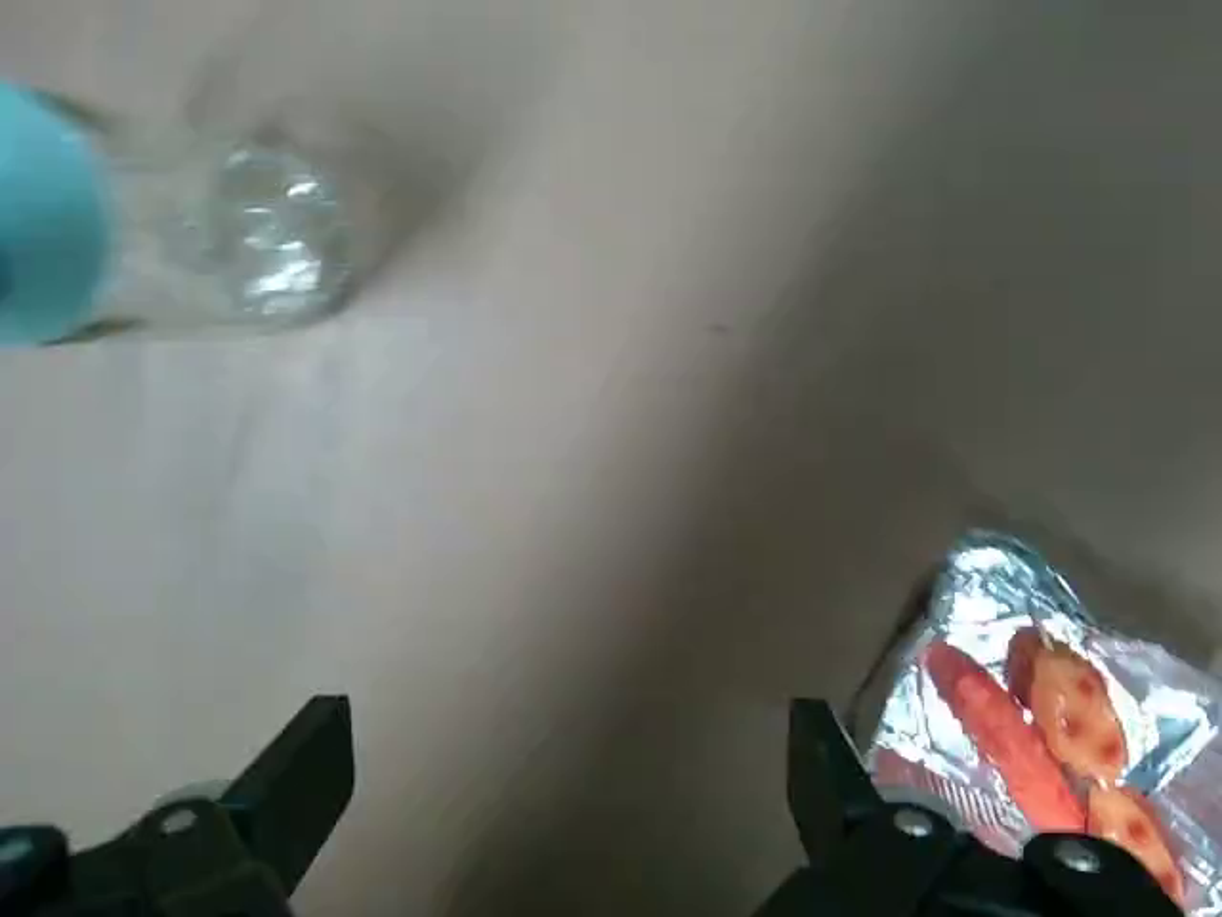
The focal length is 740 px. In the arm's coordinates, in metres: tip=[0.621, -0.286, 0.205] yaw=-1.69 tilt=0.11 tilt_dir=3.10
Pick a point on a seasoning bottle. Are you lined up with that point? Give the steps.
Seasoning bottle: at (231, 239)
Spot straight below the gripper: (600, 472)
Offset right in the image ≈ -0.168 m
Offset up in the image ≈ 0.110 m
Image right, in the arm's axes = (cos(yaw), sin(yaw)) = (cos(-1.69), sin(-1.69)) = (-0.119, -0.993)
Image up, in the arm's axes = (-sin(yaw), cos(yaw)) = (0.993, -0.119)
Move = offset right * image right + offset up * image up = -0.168 * (-0.119, -0.993) + 0.110 * (0.993, -0.119) = (0.129, 0.154) m
New position = tip + move = (0.621, -0.286) + (0.129, 0.154) = (0.750, -0.132) m
Length of the move = sqrt(0.129^2 + 0.154^2) = 0.201 m
Lined up (within 0.02 m)? 0.201 >= 0.02, so no
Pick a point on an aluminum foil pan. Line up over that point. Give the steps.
Aluminum foil pan: at (1043, 696)
Spot straight below the gripper: (600, 472)
Offset right in the image ≈ 0.224 m
Offset up in the image ≈ -0.115 m
Image right, in the arm's axes = (cos(yaw), sin(yaw)) = (cos(-1.69), sin(-1.69)) = (-0.119, -0.993)
Image up, in the arm's axes = (-sin(yaw), cos(yaw)) = (0.993, -0.119)
Move = offset right * image right + offset up * image up = 0.224 * (-0.119, -0.993) + (-0.115) * (0.993, -0.119) = (-0.141, -0.209) m
New position = tip + move = (0.621, -0.286) + (-0.141, -0.209) = (0.480, -0.495) m
Length of the move = sqrt((-0.141)^2 + (-0.209)^2) = 0.252 m
Lined up already (within 0.02 m)? 0.252 >= 0.02, so no
